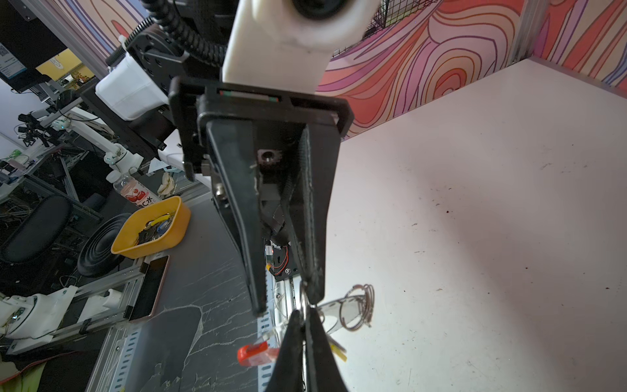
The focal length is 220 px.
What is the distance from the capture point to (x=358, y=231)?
492 mm

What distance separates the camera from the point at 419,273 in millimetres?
399

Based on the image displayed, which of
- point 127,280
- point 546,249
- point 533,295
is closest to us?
point 533,295

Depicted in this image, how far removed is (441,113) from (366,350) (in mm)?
581

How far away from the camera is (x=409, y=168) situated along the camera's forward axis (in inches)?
21.24

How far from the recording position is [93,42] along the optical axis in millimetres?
491

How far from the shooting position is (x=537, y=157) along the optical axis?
1.442 ft

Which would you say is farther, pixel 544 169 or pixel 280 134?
pixel 544 169

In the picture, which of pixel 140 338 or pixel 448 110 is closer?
pixel 140 338

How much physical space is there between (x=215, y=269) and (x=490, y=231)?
0.608m

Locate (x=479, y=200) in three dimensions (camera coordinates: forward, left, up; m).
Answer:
(0.432, -0.354, -0.010)

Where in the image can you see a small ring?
(304, 301)

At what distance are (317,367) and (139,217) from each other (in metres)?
0.915

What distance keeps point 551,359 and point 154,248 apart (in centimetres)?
86.0

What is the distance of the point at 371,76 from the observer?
25.06 inches

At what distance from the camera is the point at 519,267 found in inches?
13.82

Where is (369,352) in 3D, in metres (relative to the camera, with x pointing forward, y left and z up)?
(0.359, -0.114, -0.241)

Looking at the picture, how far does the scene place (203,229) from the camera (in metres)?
0.685
